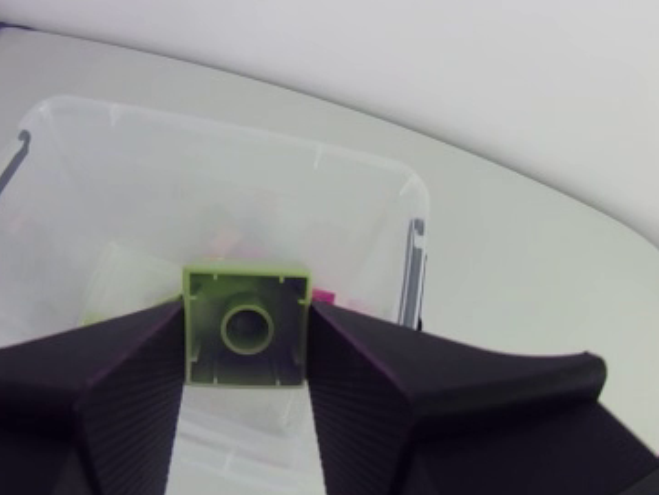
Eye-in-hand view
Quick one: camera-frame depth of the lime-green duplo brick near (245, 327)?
~10.3cm
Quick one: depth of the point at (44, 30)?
~53.9cm
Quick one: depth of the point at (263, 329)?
~10.4cm
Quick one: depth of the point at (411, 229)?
~23.8cm
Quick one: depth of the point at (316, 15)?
~42.6cm
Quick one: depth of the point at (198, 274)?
~9.7cm
